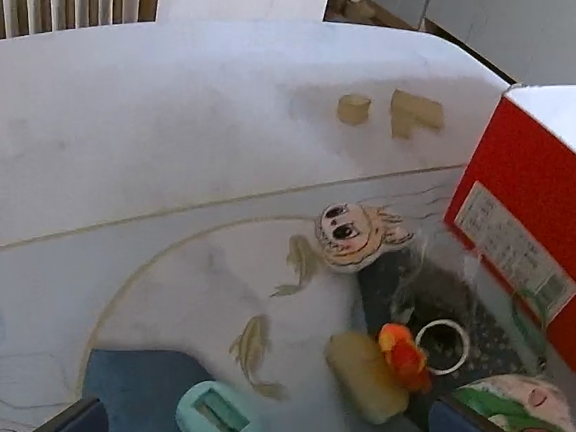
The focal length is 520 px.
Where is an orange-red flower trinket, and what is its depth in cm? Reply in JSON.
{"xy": [403, 351], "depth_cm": 23.7}
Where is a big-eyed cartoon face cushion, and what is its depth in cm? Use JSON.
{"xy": [355, 238], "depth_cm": 29.1}
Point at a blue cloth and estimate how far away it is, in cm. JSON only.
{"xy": [145, 413], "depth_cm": 22.9}
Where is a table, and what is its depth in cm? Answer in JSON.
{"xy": [0, 151], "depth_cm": 33.0}
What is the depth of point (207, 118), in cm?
39.3
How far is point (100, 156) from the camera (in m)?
0.342
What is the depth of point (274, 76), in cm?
45.7
